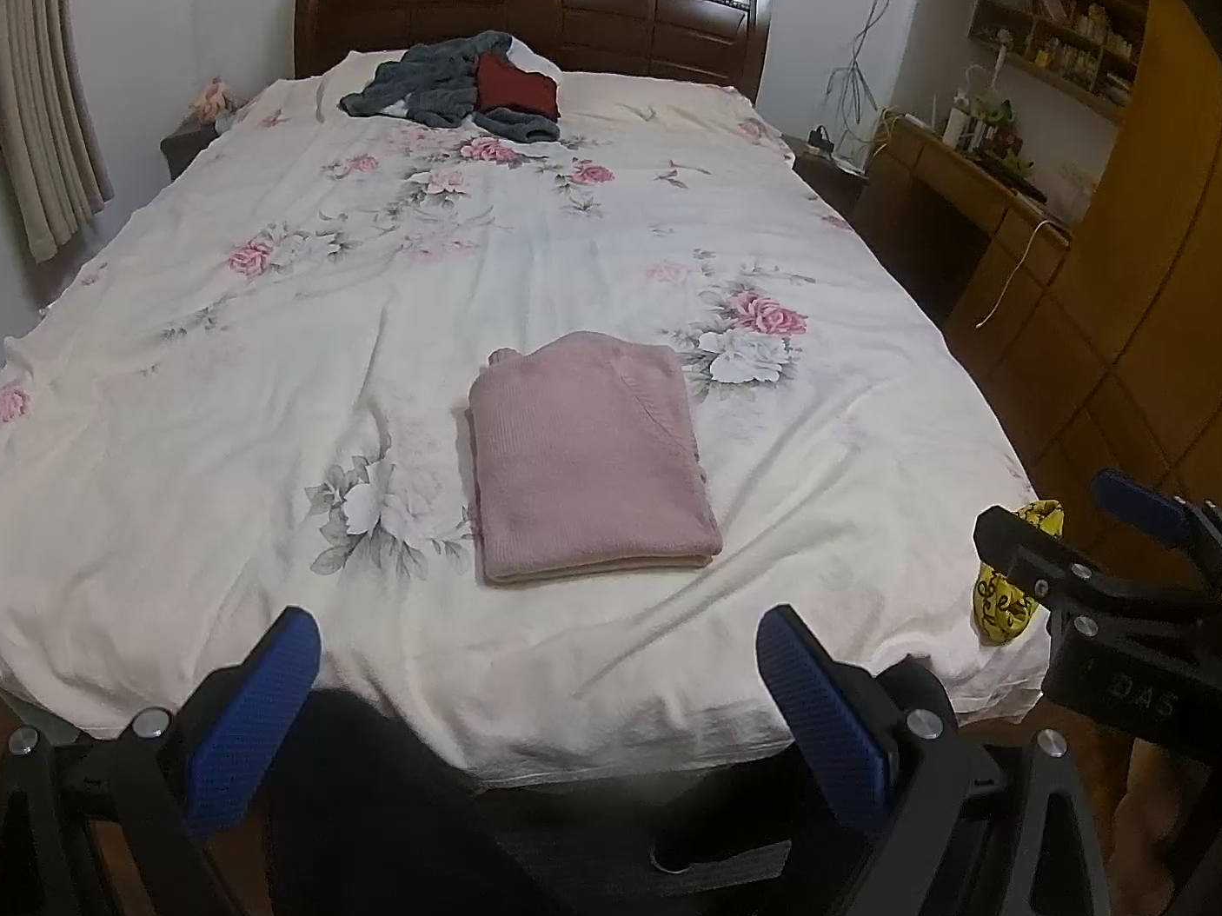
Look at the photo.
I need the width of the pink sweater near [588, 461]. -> 21.7 centimetres
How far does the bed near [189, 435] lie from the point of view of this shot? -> 49.6 centimetres
